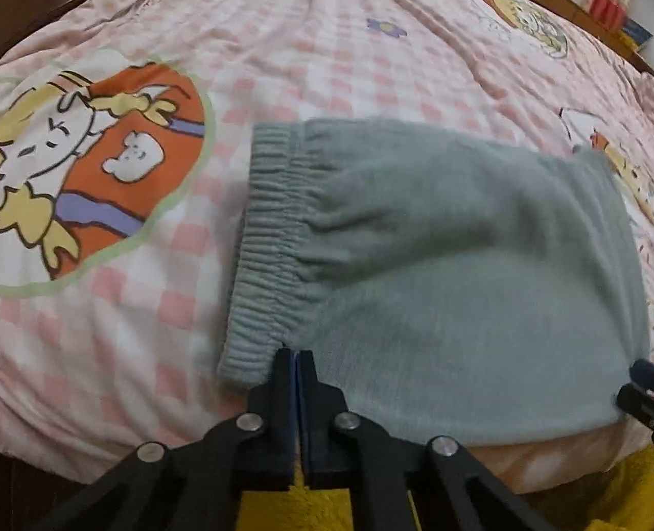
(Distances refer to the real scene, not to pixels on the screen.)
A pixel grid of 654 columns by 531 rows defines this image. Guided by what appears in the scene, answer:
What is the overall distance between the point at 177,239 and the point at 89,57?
0.270 m

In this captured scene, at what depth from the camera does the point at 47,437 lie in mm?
116

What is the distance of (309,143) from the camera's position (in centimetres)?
13.9

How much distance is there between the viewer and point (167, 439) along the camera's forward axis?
124mm

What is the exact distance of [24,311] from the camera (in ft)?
0.359

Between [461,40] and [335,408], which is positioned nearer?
[335,408]

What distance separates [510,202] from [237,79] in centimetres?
20.8

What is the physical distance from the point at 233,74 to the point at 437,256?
207 mm

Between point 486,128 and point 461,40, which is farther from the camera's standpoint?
point 461,40

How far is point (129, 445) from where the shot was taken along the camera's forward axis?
0.398ft

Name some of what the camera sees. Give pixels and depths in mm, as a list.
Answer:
- gathered elastic waistband (269, 247): 124 mm

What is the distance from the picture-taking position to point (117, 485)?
0.141 ft

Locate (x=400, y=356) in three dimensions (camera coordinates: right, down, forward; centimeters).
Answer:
(3.1, 3.7, 12.3)

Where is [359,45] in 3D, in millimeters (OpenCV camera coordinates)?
(42, -231, 271)

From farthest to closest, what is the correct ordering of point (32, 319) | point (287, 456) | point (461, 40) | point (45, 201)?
1. point (461, 40)
2. point (45, 201)
3. point (32, 319)
4. point (287, 456)

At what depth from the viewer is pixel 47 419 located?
112 mm

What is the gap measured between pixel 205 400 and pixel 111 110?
0.735 feet

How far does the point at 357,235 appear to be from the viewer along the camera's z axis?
130 mm
